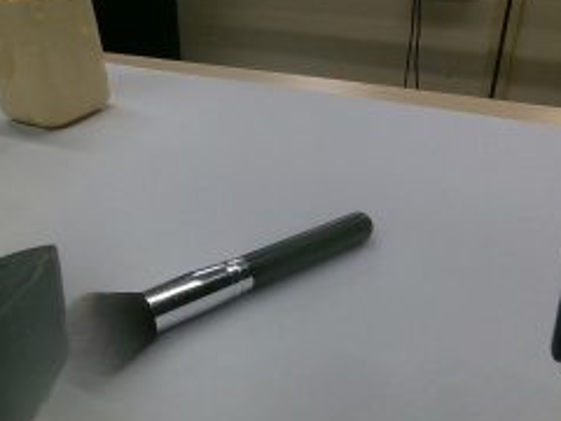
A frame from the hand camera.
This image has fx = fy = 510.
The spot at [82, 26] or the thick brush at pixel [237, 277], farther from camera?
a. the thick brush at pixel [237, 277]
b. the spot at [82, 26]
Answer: b
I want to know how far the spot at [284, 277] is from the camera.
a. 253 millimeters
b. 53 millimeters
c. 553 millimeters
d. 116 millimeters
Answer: a
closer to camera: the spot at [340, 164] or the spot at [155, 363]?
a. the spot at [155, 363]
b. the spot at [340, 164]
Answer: a
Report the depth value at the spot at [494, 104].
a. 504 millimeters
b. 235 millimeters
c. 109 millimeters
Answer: a
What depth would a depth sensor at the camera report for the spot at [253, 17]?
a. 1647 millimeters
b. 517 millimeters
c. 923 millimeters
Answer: a
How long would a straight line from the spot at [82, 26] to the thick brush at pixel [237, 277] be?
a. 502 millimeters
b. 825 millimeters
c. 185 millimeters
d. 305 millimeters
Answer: d
